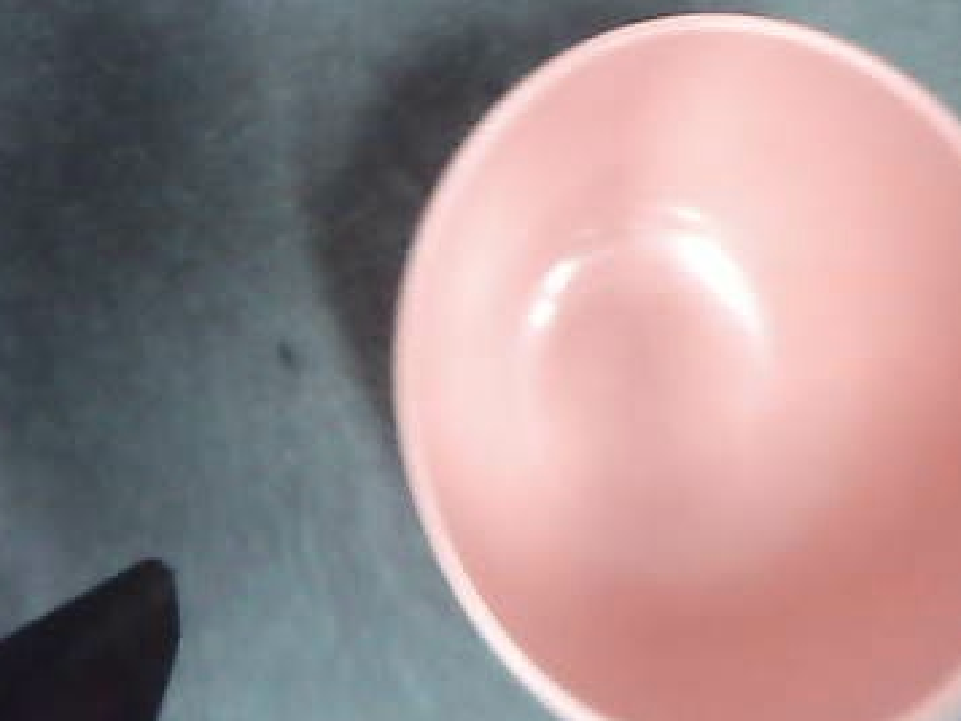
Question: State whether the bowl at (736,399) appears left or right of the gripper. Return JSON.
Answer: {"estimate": "right"}

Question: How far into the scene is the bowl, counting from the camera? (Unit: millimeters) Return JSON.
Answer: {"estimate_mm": 247}

